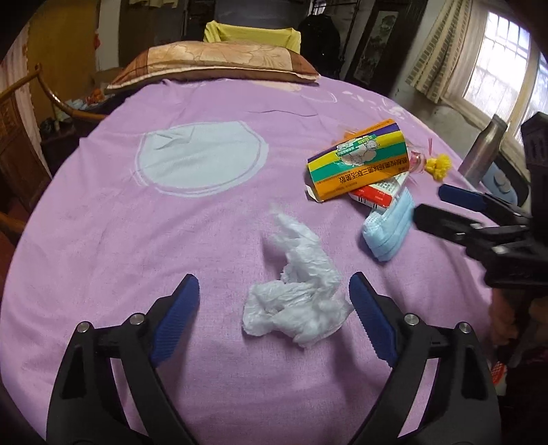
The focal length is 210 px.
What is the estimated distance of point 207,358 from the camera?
9.6 centimetres

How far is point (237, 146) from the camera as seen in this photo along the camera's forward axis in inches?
9.39

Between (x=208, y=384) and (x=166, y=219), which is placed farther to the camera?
(x=166, y=219)

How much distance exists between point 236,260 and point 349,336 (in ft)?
0.309

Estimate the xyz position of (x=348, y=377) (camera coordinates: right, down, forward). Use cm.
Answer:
(4.5, 9.6, 9.7)

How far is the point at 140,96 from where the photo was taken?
1.025 ft

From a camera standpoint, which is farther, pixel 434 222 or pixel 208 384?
pixel 434 222

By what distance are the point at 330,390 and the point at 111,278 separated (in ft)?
0.515

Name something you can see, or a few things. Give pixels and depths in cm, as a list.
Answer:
- folded blue face mask (388, 232): 15.6 cm
- crumpled white tissue (298, 294): 10.8 cm

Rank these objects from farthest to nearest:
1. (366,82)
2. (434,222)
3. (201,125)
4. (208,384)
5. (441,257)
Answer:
(366,82)
(201,125)
(441,257)
(434,222)
(208,384)

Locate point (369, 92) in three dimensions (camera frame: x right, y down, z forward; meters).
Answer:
(0.391, -0.523, 0.693)

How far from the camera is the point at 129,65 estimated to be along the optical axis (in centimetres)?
32.6

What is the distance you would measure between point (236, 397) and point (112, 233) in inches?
5.73

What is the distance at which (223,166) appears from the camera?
0.210 metres

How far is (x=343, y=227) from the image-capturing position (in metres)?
0.184

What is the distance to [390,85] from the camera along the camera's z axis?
1456mm

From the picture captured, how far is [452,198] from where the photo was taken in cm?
16.4

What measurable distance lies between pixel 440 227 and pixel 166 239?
0.190 meters
